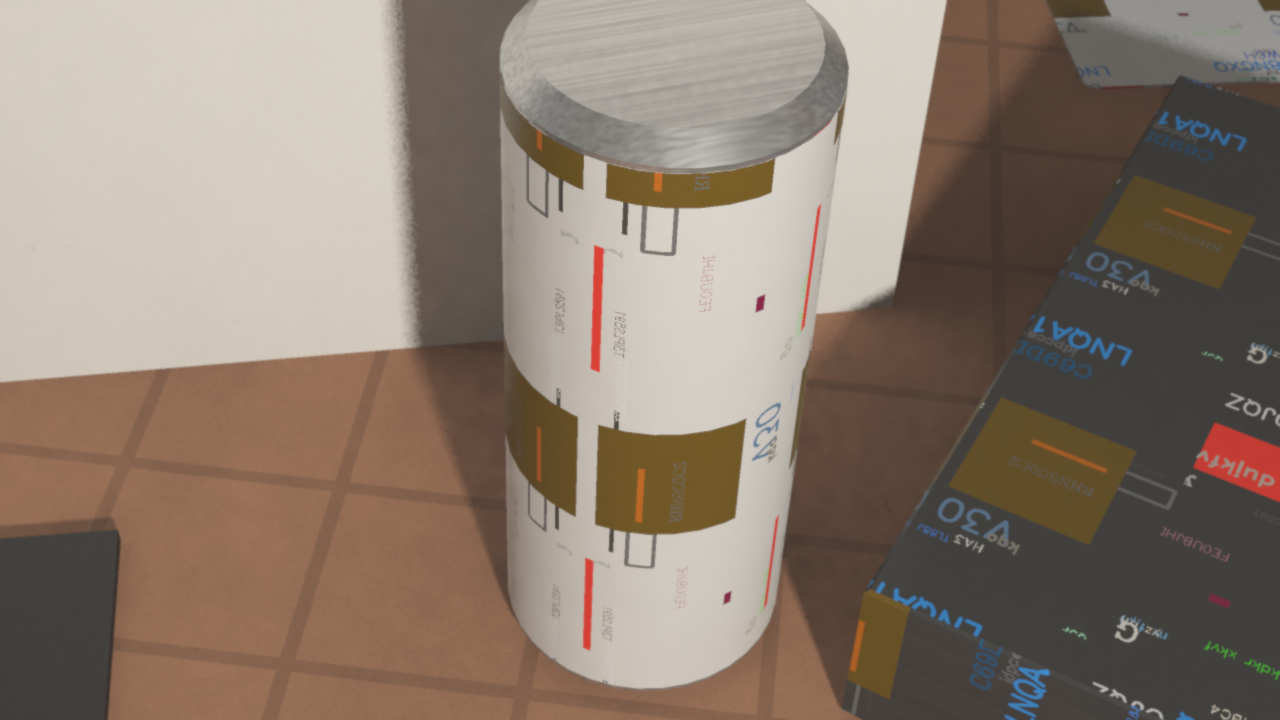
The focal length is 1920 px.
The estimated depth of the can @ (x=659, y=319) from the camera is 0.294 meters.
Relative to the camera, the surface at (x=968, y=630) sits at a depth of 0.334 meters.
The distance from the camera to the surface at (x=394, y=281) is 0.416 meters.
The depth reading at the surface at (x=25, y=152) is 0.377 meters.
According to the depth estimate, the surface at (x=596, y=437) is 0.315 meters from the camera.
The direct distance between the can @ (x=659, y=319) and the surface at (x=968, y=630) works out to 0.085 meters.
